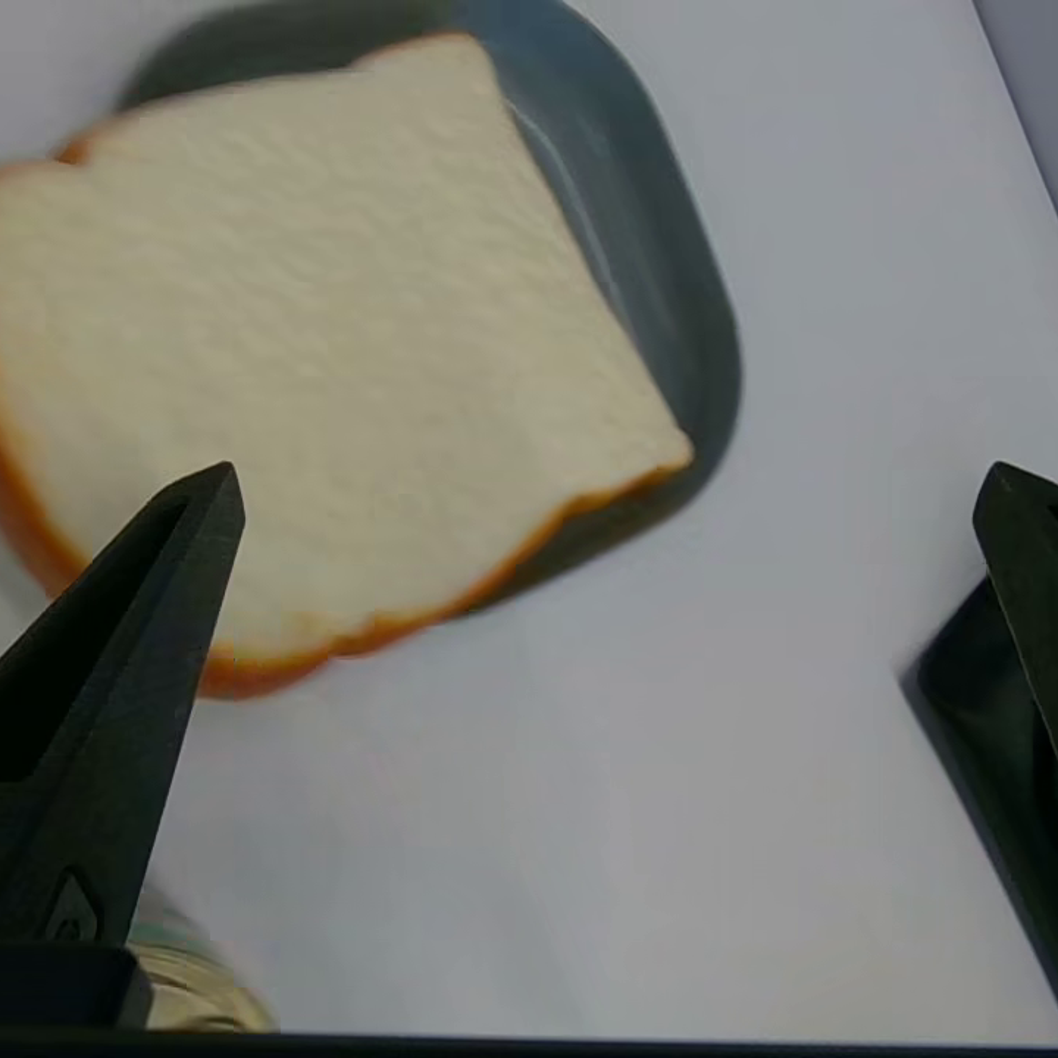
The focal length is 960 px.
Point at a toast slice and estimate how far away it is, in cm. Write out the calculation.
Pixel: (276, 288)
Edge pixels: (145, 107), (418, 628)
Size in pixels = √((418 - 145)² + (628 - 107)²) = 588 px
True size ≈ 10.1 cm
Depth = focal length · true size / size in pixels = 960 · 10.1 / 588 = 16.5 cm
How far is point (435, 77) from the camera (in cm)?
19.7
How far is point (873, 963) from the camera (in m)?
0.30
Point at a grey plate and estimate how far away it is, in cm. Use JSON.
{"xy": [570, 85], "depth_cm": 25.7}
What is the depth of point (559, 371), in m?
0.20
